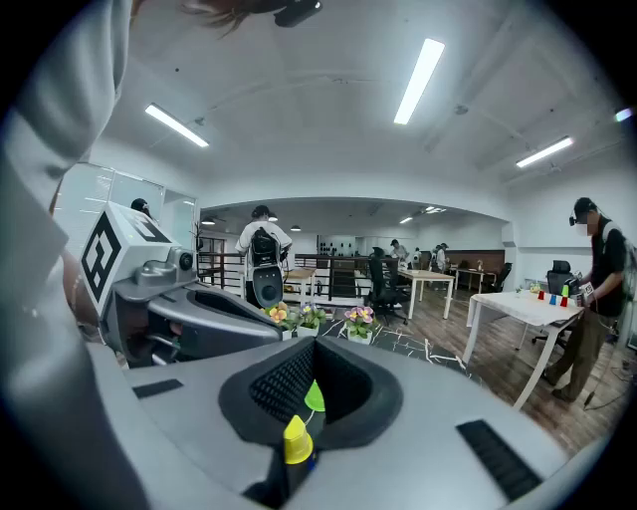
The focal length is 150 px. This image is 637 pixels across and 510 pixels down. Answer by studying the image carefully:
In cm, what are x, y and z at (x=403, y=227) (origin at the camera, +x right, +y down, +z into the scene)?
(273.5, -109.0, 437.2)

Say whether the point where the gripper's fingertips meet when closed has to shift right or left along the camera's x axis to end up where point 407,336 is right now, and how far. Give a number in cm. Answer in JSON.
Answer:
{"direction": "right", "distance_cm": 38.2}

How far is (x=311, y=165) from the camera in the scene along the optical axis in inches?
98.75

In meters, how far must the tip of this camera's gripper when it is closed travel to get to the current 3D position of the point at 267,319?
0.05

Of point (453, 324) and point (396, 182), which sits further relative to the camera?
point (396, 182)

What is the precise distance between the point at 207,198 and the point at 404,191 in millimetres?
4156

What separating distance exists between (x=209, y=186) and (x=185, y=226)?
1.07 meters

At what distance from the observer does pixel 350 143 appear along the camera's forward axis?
92.51 inches

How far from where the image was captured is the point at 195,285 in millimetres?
131

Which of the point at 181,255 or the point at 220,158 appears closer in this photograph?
the point at 181,255

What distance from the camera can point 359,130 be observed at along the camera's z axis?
224.7 cm

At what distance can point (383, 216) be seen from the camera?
14.133ft

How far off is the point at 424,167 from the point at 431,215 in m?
2.53

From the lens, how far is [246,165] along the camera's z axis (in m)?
2.61

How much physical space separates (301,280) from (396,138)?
10.414 ft

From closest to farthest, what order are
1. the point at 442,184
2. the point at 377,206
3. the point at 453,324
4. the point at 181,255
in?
1. the point at 181,255
2. the point at 453,324
3. the point at 442,184
4. the point at 377,206

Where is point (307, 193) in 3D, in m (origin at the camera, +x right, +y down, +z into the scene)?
(-0.199, -1.243, 2.609)

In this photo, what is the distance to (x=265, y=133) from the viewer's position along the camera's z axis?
2.20 m

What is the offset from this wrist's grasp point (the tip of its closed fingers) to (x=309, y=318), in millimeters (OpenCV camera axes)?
(-23, 136, 378)

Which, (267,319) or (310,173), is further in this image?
(310,173)

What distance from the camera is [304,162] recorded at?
2.51 meters

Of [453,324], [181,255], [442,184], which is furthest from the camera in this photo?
[442,184]

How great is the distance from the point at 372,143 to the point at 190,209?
4.12 meters

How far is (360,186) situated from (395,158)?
3.069 feet

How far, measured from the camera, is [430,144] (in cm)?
206.9

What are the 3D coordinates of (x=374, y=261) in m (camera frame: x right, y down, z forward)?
(0.815, -0.003, 2.082)

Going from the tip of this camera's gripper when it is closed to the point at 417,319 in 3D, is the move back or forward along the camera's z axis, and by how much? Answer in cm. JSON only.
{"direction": "forward", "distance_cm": 203.8}
